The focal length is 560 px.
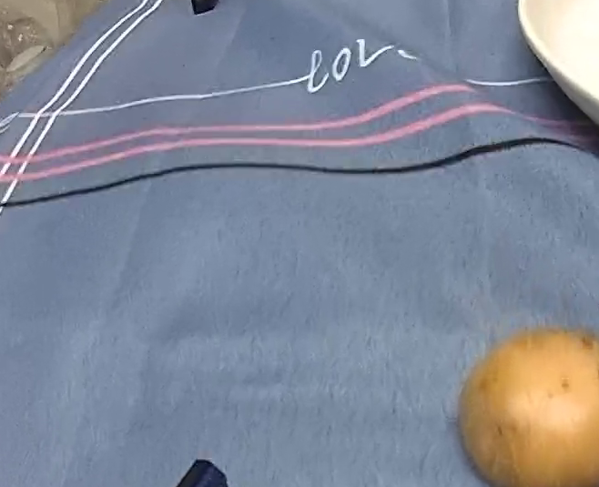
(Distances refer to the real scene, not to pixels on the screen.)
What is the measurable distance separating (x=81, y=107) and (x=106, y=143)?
0.198 feet

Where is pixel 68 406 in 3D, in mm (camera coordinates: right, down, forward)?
(-80, 51, 173)

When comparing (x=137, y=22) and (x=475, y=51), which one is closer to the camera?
(x=475, y=51)

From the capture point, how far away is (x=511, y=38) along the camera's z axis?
26.3cm

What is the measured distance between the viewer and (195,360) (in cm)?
17.0

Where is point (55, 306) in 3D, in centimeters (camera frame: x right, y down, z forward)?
(-9.8, 2.2, 20.6)

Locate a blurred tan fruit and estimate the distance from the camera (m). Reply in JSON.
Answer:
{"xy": [551, 416], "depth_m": 0.104}

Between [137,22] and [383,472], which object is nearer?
[383,472]

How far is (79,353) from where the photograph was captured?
18.6 centimetres

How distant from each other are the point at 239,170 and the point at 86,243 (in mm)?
71

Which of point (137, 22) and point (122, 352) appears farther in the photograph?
point (137, 22)

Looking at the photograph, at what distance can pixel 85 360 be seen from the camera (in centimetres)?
18.4

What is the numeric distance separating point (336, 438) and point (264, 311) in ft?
0.17

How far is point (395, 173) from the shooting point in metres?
0.21

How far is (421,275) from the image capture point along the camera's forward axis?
0.559 ft

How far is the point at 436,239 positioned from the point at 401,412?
0.206 ft

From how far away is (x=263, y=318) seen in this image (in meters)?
0.17

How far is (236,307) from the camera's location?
181 millimetres
